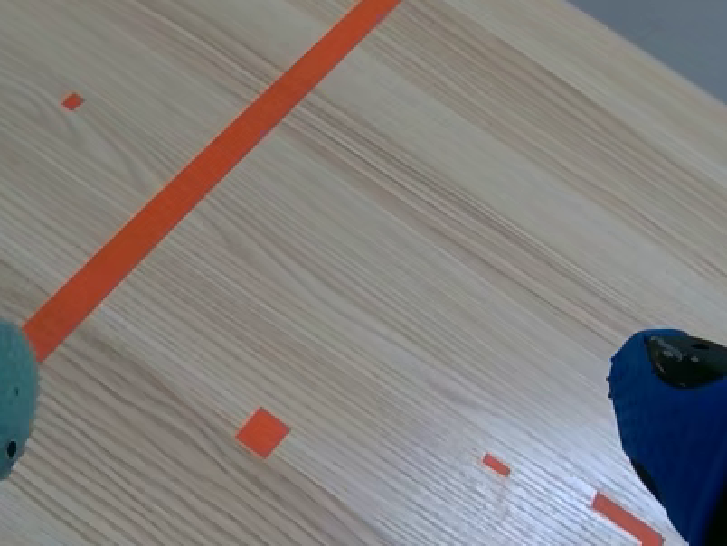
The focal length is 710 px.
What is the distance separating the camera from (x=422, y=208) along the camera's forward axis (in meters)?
0.427

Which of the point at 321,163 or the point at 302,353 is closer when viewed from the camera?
the point at 302,353

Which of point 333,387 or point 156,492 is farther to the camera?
point 333,387

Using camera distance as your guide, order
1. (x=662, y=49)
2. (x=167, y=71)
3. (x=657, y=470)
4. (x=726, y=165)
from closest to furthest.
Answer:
1. (x=657, y=470)
2. (x=167, y=71)
3. (x=726, y=165)
4. (x=662, y=49)

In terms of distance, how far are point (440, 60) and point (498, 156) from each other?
8.0 centimetres

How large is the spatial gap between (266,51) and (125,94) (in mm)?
92

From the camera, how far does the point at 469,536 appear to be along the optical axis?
0.346 metres

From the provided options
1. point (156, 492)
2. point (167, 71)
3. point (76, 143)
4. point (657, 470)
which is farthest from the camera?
point (167, 71)

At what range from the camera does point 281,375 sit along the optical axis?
36.4cm

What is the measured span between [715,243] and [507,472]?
22.5 cm

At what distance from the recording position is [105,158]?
1.309ft

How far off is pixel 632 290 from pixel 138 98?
1.038 feet

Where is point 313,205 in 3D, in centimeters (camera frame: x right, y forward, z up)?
(-2.8, 41.3, 3.8)

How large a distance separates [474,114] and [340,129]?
0.092 meters

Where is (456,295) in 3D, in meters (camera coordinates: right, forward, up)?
(0.053, 0.406, -0.013)

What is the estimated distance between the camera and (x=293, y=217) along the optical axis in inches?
16.01

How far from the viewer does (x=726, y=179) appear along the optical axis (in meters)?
0.492

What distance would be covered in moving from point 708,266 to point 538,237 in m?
0.120

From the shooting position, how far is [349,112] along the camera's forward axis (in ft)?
1.469

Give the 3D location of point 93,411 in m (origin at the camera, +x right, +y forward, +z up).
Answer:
(-0.129, 0.337, -0.066)

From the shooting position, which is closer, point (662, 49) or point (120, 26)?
point (120, 26)

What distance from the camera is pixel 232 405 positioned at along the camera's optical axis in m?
0.351

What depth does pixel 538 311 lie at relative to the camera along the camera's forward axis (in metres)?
0.412
